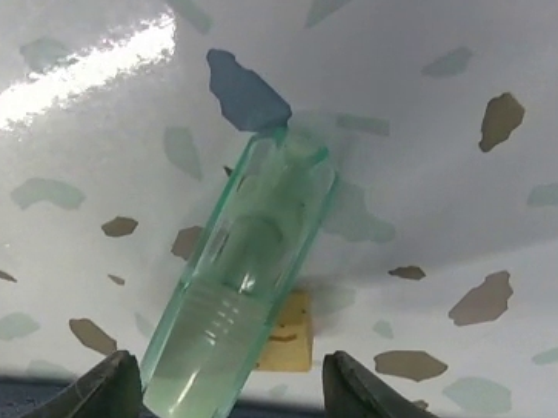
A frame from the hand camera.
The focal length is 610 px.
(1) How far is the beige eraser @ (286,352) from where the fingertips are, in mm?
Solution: The gap is 21 millimeters.
